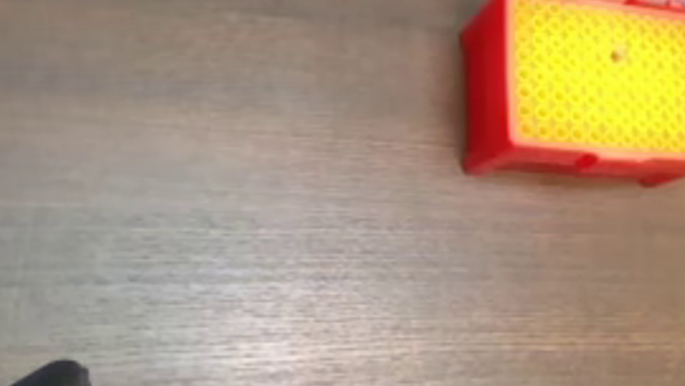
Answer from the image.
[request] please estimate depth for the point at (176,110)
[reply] That's 40.2cm.
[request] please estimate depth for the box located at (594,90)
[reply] That's 39.3cm.
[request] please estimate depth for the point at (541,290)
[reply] That's 43.0cm.
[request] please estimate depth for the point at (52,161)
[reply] That's 38.4cm.
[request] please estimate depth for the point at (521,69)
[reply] That's 38.5cm.
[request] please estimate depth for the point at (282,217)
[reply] That's 40.5cm.
